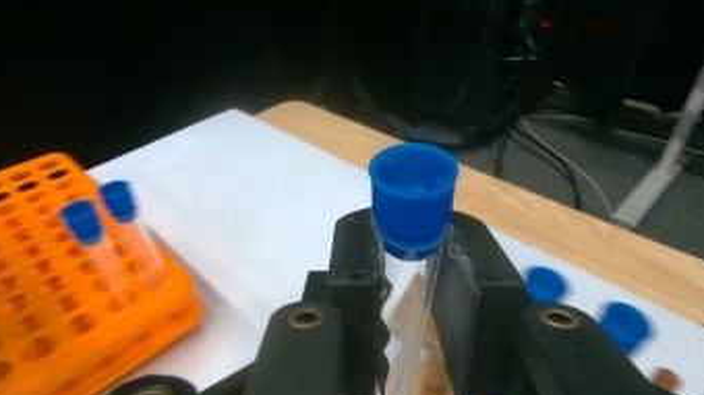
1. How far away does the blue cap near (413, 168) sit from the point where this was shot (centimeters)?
The camera is 7.3 centimeters from the blue cap near (413, 168).
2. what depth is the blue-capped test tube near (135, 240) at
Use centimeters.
It's about 25.4 centimeters away.
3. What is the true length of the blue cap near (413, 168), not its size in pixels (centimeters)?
close to 2.0 centimeters
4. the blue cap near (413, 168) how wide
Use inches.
Roughly 0.5 inches.
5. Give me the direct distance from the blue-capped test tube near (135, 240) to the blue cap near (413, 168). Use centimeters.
Just about 22.7 centimeters.
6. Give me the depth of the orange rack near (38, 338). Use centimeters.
The orange rack near (38, 338) sits about 24.4 centimeters away.
